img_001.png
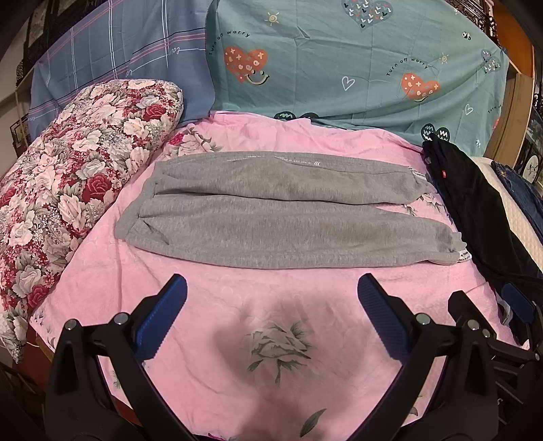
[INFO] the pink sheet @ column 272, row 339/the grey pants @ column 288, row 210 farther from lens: The grey pants
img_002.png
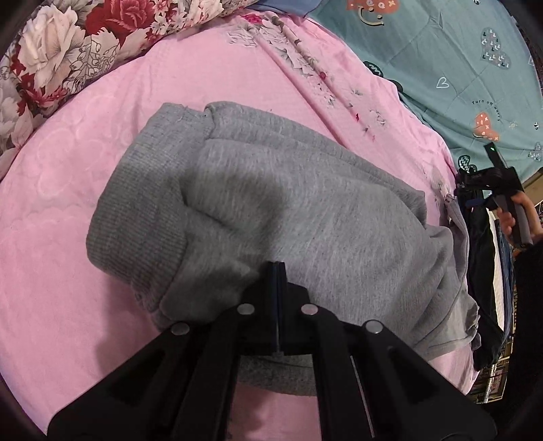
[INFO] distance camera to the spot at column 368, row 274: 13cm
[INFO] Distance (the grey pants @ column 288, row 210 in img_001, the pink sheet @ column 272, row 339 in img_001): 22cm
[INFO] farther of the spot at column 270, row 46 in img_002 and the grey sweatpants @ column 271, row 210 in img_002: The spot at column 270, row 46 in img_002
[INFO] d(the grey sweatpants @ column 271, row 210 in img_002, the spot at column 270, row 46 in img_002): 31cm
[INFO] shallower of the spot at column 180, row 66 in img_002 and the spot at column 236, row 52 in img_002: The spot at column 180, row 66 in img_002
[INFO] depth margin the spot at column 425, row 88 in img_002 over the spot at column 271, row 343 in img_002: 35cm
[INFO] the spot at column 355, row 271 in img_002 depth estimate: 13cm
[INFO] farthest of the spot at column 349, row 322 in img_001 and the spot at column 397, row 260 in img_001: The spot at column 397, row 260 in img_001
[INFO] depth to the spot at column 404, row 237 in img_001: 33cm
